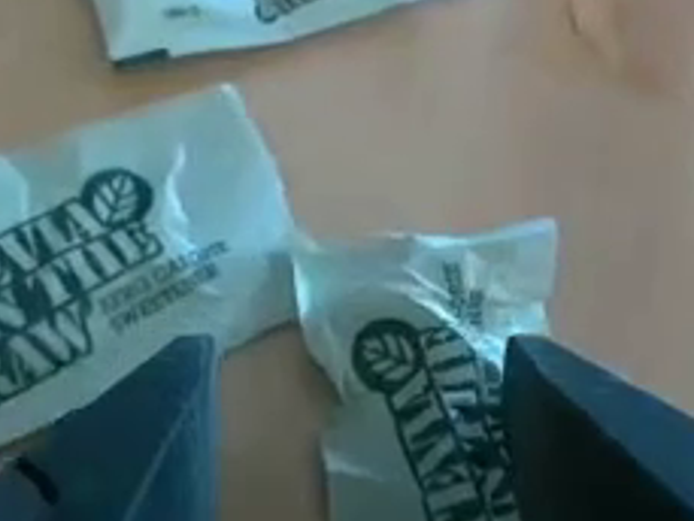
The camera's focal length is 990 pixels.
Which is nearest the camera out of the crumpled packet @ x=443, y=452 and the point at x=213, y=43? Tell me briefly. The crumpled packet @ x=443, y=452, by the look of it.
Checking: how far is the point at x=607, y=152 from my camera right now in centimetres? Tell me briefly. 13.6 cm.
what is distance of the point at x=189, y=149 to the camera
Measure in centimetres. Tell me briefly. Looks like 12.6 cm.
